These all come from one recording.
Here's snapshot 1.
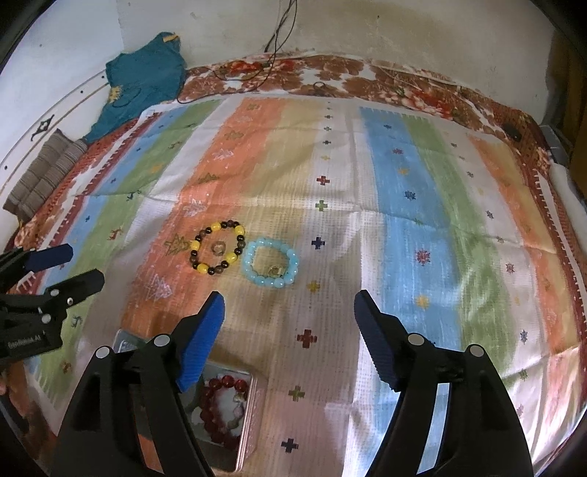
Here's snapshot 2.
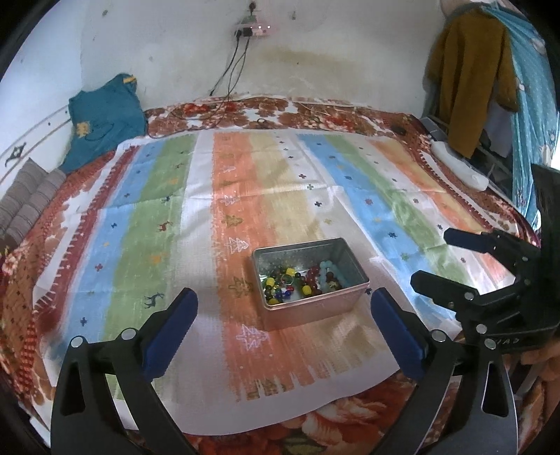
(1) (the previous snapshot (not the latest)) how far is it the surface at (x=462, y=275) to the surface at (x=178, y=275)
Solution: Around 37.2 cm.
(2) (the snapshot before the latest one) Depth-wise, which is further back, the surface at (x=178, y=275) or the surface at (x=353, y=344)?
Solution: The surface at (x=178, y=275) sits farther back.
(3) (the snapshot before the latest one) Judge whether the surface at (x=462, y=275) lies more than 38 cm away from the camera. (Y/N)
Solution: N
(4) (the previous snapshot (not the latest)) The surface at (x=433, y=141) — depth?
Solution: Somewhere near 42.1 cm.
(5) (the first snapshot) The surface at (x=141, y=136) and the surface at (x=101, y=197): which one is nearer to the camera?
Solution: That would be the surface at (x=101, y=197).
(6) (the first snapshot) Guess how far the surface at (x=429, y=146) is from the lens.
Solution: Somewhere near 40.6 cm.
